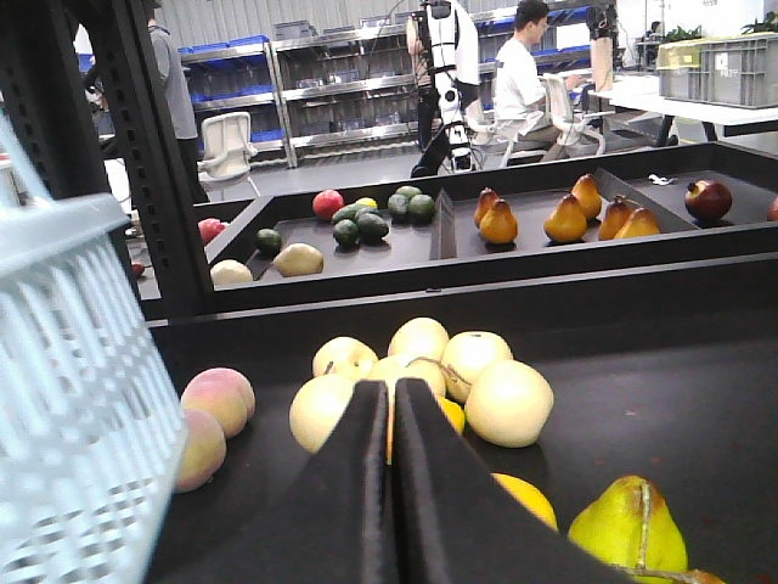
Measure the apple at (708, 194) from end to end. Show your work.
Real span ≈ 7.3 cm
Endpoints: (708, 180), (708, 220)
Apparent span = 220 - 180 = 40 px
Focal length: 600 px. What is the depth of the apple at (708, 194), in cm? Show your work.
Distance from the camera = focal length × real span / apparent span = 600 × 7.3 / 40 = 109.5 cm
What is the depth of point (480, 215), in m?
1.234
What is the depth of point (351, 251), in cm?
125.9
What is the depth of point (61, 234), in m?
0.293
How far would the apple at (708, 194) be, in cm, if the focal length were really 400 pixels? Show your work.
Distance from the camera = focal length × real span / apparent span = 400 × 7.3 / 40 = 73.0 cm
